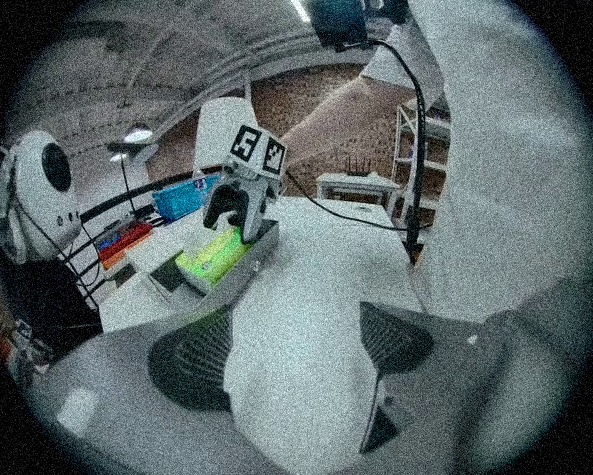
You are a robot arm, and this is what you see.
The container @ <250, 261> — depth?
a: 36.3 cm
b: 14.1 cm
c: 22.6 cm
c
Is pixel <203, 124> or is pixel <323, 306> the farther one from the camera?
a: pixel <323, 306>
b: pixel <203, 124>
b
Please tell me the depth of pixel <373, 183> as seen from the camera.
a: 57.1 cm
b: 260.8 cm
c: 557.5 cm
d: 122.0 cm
d
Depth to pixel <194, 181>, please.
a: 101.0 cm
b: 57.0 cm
b
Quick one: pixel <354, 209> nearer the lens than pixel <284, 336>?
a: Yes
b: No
b
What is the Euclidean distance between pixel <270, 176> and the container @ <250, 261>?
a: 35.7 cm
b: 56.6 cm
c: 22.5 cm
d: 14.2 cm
d
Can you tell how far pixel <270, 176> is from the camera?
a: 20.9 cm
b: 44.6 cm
a
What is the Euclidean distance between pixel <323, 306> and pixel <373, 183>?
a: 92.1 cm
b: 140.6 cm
b
